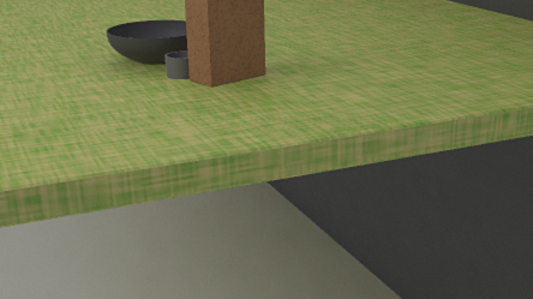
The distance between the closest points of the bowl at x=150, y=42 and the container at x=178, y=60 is 0.5 inches.
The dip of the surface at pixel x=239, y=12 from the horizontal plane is 90 deg.
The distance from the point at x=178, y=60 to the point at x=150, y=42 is 2.1 inches.
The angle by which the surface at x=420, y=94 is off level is 0 deg.
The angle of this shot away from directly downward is 71 deg.
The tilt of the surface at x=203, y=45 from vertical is 0 deg.
